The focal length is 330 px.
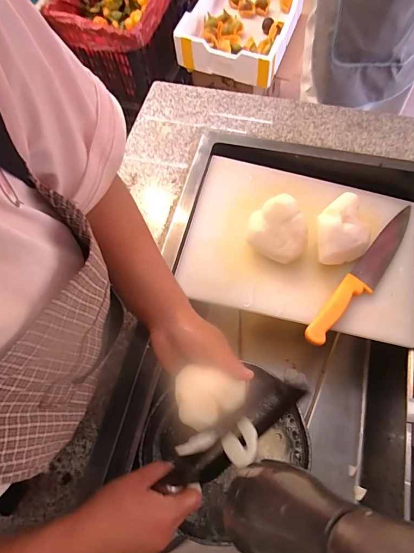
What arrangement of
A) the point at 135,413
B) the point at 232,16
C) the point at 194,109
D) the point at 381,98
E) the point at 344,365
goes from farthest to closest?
1. the point at 232,16
2. the point at 381,98
3. the point at 194,109
4. the point at 344,365
5. the point at 135,413

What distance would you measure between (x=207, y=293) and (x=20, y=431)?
0.967 ft

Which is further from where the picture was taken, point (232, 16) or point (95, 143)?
point (232, 16)

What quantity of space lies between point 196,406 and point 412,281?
41.0 centimetres

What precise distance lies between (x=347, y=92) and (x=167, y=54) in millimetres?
924

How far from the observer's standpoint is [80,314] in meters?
0.270

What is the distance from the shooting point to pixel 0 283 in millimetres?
223

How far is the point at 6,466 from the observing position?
0.748 ft

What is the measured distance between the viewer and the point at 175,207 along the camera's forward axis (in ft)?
1.857

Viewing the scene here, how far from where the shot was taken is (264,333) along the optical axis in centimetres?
68.3

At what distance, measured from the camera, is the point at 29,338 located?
233 millimetres

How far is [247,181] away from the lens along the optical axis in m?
0.592

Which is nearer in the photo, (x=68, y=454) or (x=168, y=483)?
(x=168, y=483)

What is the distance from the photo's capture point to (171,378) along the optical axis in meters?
0.486

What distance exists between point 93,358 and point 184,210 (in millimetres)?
329

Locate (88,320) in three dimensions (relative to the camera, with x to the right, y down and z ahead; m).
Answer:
(-0.092, 0.040, 0.283)

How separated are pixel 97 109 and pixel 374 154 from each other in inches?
17.44

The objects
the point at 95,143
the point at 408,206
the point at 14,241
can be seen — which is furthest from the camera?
the point at 408,206

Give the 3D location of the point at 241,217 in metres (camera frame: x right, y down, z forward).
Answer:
(0.063, -0.087, 0.552)

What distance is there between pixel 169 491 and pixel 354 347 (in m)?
0.437

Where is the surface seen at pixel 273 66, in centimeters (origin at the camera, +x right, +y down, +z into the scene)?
(27.9, -77.9, 137.8)

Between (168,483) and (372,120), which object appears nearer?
(168,483)

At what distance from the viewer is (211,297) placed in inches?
19.21
